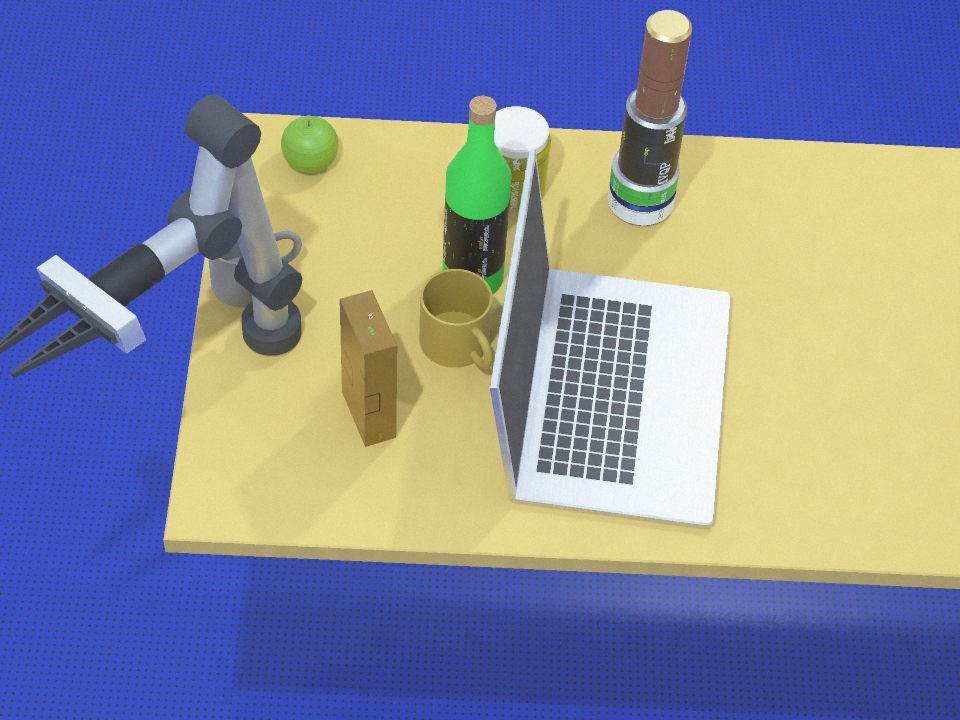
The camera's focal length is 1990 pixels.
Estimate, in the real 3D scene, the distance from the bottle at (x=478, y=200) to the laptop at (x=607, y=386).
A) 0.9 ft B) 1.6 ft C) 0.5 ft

A) 0.9 ft

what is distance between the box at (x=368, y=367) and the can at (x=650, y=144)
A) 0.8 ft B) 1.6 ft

B) 1.6 ft

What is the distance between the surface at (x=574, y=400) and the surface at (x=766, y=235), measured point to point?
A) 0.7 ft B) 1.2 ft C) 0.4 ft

B) 1.2 ft

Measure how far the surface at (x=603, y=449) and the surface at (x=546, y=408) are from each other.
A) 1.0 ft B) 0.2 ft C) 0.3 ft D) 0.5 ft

C) 0.3 ft

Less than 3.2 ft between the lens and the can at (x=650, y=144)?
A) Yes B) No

B) No

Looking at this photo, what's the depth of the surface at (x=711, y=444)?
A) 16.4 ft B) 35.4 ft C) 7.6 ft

C) 7.6 ft

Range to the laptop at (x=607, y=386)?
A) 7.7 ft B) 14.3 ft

A) 7.7 ft

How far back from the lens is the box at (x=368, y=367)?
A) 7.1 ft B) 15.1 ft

A) 7.1 ft

